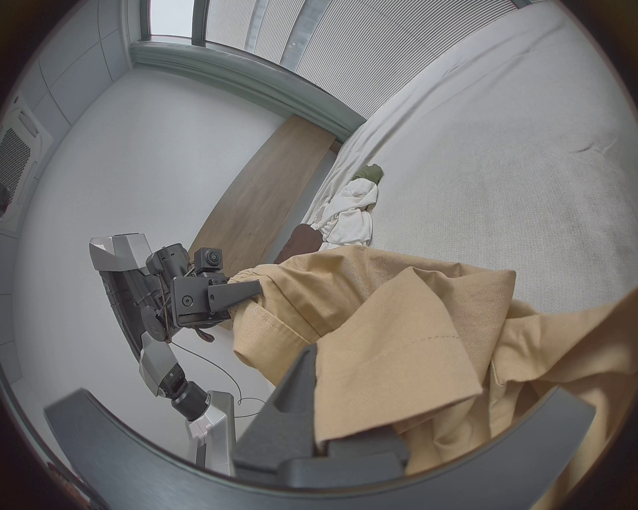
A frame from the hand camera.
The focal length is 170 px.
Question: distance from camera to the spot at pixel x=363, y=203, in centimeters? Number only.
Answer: 35.6

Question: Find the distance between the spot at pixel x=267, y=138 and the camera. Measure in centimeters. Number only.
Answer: 107.6

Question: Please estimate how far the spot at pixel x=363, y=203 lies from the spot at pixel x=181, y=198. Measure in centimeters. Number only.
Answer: 103.7

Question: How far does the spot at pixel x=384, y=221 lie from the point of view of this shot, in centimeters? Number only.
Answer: 29.6

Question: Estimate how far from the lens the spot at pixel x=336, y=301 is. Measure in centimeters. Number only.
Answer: 15.9

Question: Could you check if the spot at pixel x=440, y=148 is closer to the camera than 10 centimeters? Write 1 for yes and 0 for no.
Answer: 0

